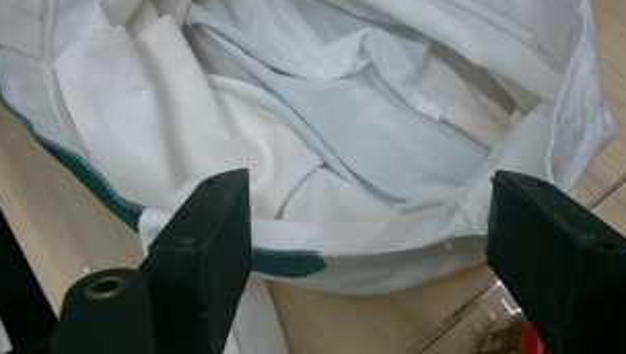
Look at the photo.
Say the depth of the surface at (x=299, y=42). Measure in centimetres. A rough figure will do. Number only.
30
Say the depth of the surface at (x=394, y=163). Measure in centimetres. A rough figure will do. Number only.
27
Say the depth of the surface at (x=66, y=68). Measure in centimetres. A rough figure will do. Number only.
24
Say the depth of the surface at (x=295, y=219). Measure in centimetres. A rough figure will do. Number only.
25
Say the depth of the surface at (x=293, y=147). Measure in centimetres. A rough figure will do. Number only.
27
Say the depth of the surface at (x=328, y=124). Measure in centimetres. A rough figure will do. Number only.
27
